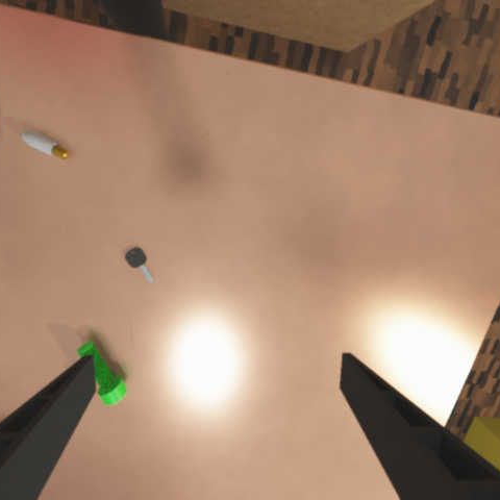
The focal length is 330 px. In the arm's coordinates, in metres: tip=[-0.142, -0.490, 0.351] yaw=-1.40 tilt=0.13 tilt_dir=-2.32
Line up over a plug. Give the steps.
Plug: at (45, 145)
Going straight down, the gripper lands at: (198, 213)
Offset right in the picture ≈ -0.148 m
Offset up in the picture ≈ 0.072 m
Picture right, in the arm's axes = (cos(yaw), sin(yaw)) = (cos(-1.40), sin(-1.40)) = (0.170, -0.985)
Picture up, in the arm's axes = (-sin(yaw), cos(yaw)) = (0.985, 0.170)
Move = offset right · picture right + offset up · picture up = -0.148 · (0.170, -0.985) + 0.072 · (0.985, 0.170) = (0.046, 0.158) m
Target = tip + move = (-0.142, -0.490) + (0.046, 0.158) = (-0.096, -0.332) m
Distance to move = √(0.046² + 0.158²) = 0.165 m
Lined up to begin with (within 0.02 m)? 0.165 ≥ 0.02, so no
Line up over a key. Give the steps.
Key: at (139, 261)
Going straight down, the gripper lands at: (198, 213)
Offset right in the picture ≈ -0.069 m
Offset up in the picture ≈ -0.055 m
Picture right, in the arm's axes = (cos(yaw), sin(yaw)) = (cos(-1.40), sin(-1.40)) = (0.170, -0.985)
Picture up, in the arm's axes = (-sin(yaw), cos(yaw)) = (0.985, 0.170)
Move = offset right · picture right + offset up · picture up = -0.069 · (0.170, -0.985) + (-0.055) · (0.985, 0.170) = (-0.066, 0.059) m
Target = tip + move = (-0.142, -0.490) + (-0.066, 0.059) = (-0.208, -0.431) m
Distance to move = √((-0.066)² + 0.059²) = 0.089 m
Lined up to begin with (within 0.02 m)? 0.089 ≥ 0.02, so no
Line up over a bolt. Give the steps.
Bolt: at (104, 376)
Going straight down, the gripper lands at: (198, 213)
Offset right in the picture ≈ -0.117 m
Offset up in the picture ≈ -0.191 m
Picture right, in the arm's axes = (cos(yaw), sin(yaw)) = (cos(-1.40), sin(-1.40)) = (0.170, -0.985)
Picture up, in the arm's axes = (-sin(yaw), cos(yaw)) = (0.985, 0.170)
Move = offset right · picture right + offset up · picture up = -0.117 · (0.170, -0.985) + (-0.191) · (0.985, 0.170) = (-0.208, 0.083) m
Target = tip + move = (-0.142, -0.490) + (-0.208, 0.083) = (-0.350, -0.407) m
Distance to move = √((-0.208)² + 0.083²) = 0.224 m
Lined up to begin with (within 0.02 m)? 0.224 ≥ 0.02, so no
